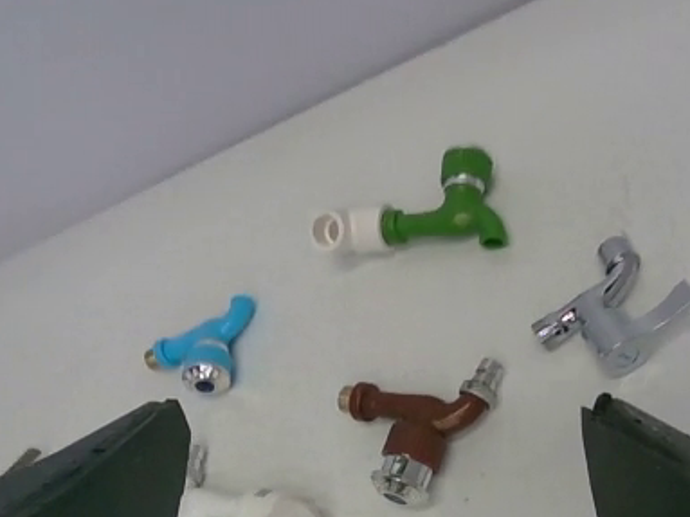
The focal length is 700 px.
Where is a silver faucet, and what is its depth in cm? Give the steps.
Position in the image: (622, 314)
Endpoints: (587, 290), (656, 348)
Size in pixels = sqrt((656 - 587)^2 + (348 - 290)^2) = 90 px
Actual size: about 5.4 cm
Depth = focal length * actual size / size in pixels = 700 * 5.4 / 90 = 42.0 cm
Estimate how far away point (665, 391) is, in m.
0.396
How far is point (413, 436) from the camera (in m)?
0.427
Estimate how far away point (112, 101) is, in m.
0.711
